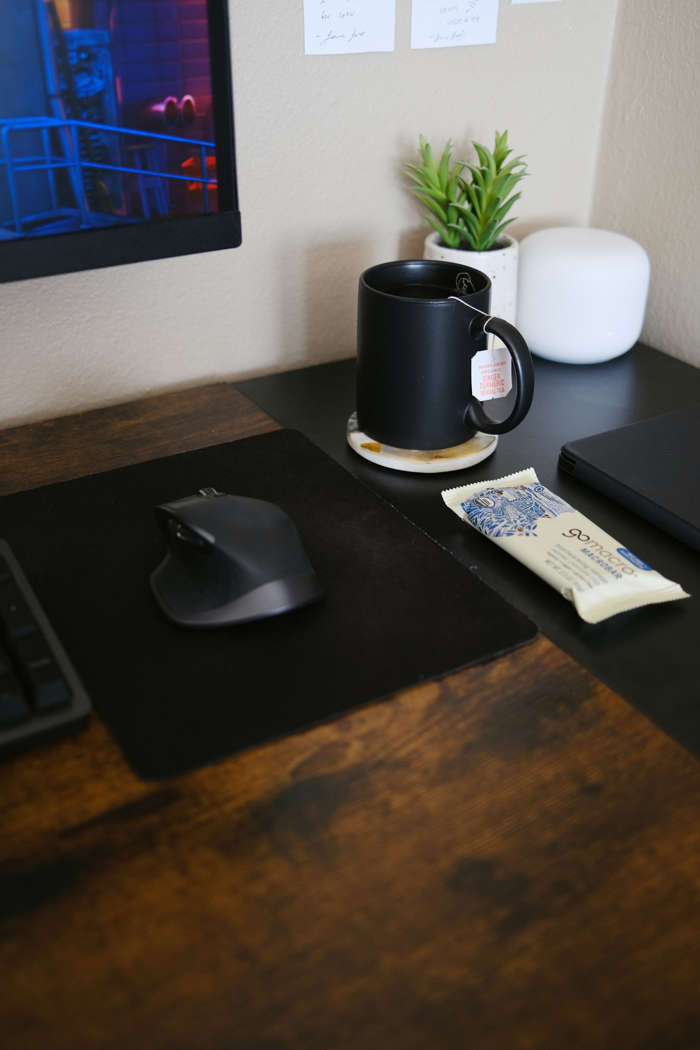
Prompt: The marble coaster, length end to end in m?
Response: about 0.09 metres

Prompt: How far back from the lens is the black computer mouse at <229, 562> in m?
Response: about 0.70 metres

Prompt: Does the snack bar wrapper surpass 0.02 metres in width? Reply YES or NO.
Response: YES

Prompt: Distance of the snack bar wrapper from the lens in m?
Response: about 0.77 metres

